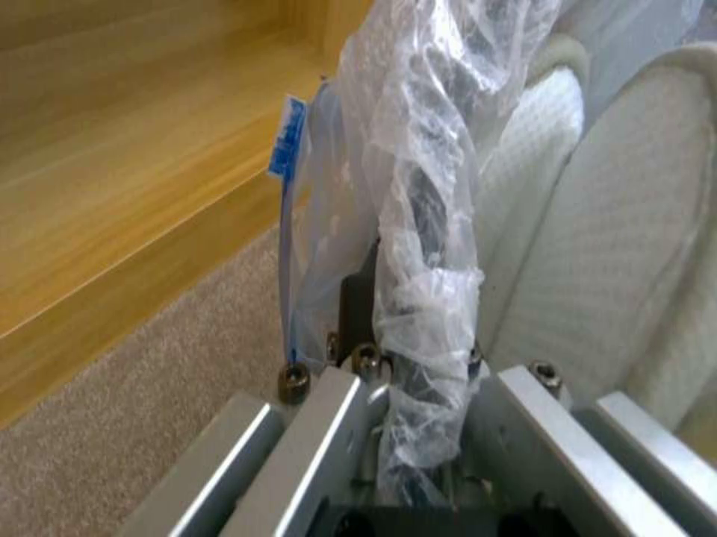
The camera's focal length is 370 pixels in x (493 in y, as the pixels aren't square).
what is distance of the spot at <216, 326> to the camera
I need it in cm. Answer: Looks like 42.1 cm.
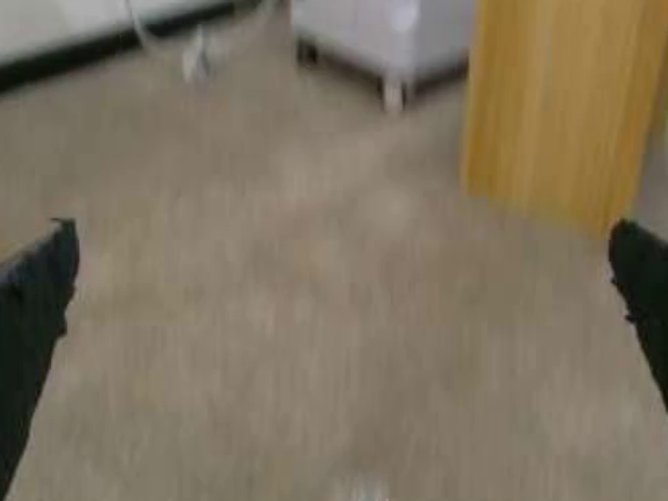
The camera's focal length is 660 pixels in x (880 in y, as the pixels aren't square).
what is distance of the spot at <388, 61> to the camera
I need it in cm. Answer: Looks like 120.1 cm.
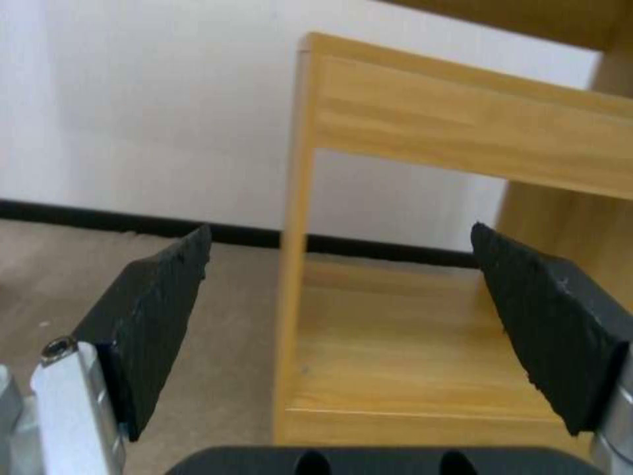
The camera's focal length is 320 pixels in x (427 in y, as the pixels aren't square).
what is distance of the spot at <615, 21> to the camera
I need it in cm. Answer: Looks like 60.7 cm.
